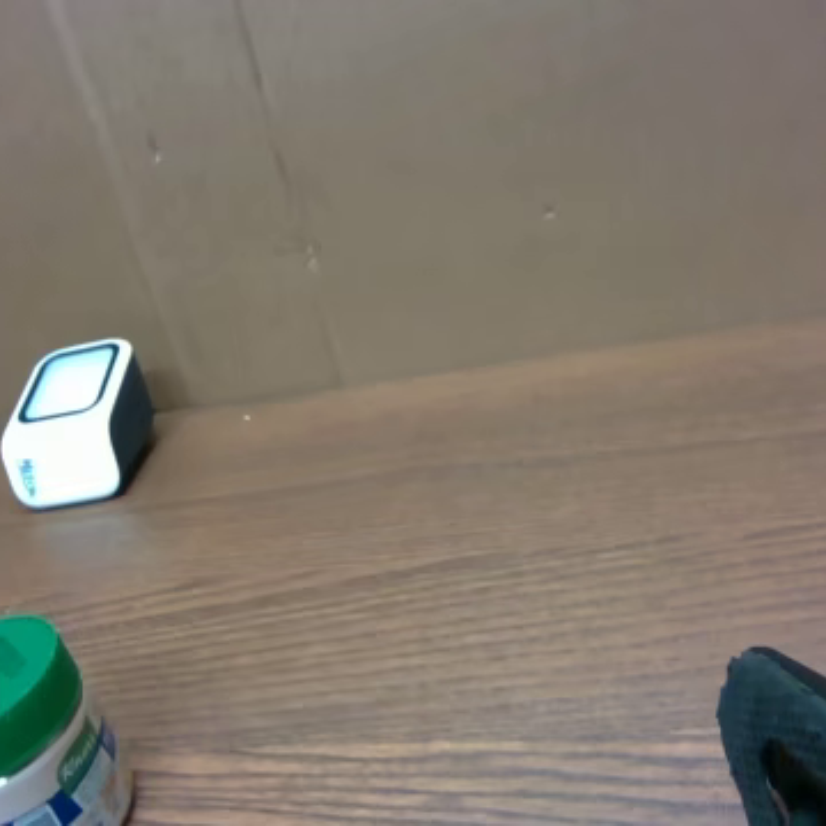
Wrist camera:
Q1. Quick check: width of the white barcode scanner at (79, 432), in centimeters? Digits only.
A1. 11.3

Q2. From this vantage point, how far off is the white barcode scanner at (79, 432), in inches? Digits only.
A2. 21.7

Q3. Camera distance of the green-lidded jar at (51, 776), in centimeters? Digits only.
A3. 26.4

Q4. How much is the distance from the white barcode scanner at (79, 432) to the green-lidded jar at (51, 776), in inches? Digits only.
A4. 12.8

